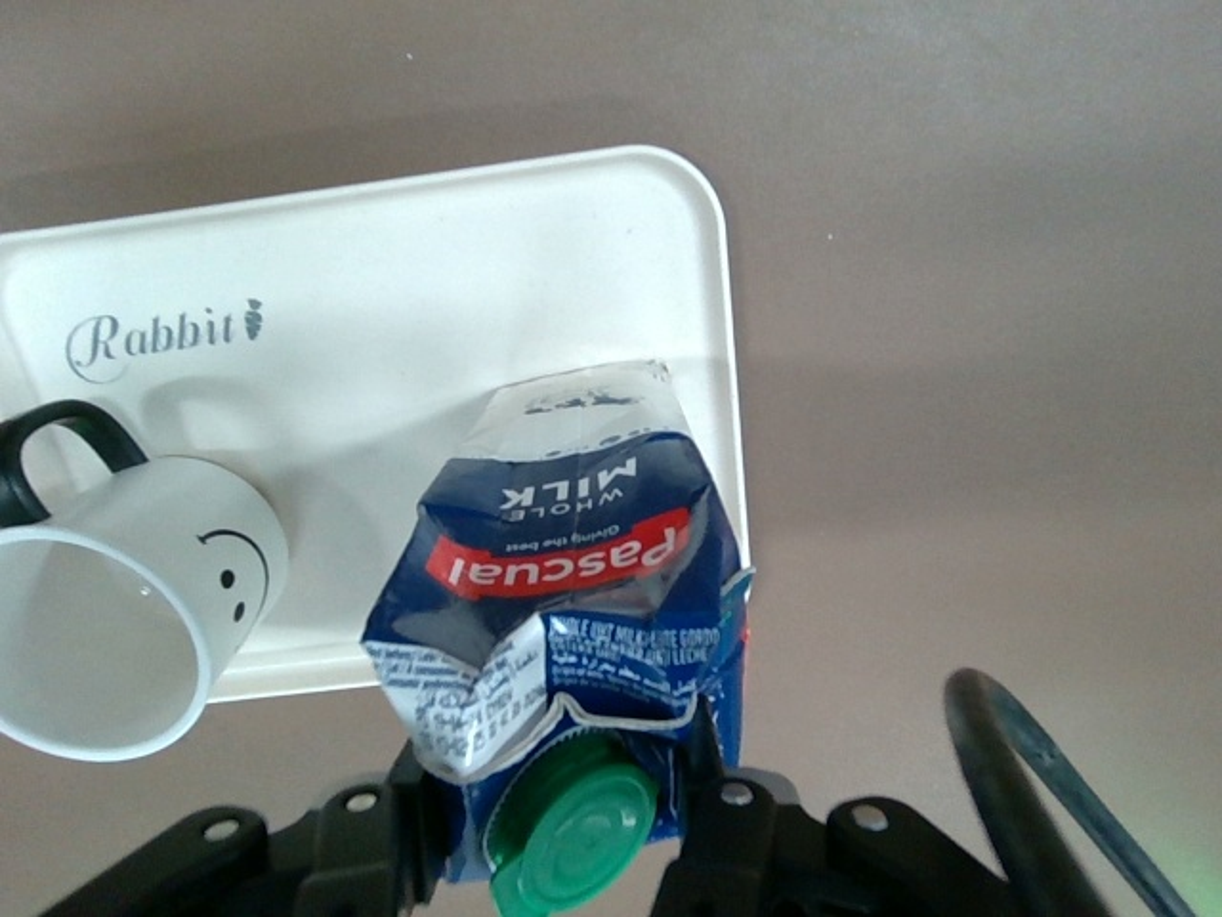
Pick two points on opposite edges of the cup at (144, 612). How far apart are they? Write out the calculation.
Physical size ≈ 12.1 cm
Edge pixels: (144, 453), (144, 753)
Size in pixels = 753 - 453 = 300 px
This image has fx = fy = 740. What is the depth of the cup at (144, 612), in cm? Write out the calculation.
Distance from the camera = focal length · physical size / size in pixels = 740 · 12.1 / 300 = 29.8 cm
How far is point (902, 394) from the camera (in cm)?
32.0
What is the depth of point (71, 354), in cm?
30.2
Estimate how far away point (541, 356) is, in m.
0.306
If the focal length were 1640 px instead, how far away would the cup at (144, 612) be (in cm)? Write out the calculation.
Distance from the camera = focal length · physical size / size in pixels = 1640 · 12.1 / 300 = 66.1 cm
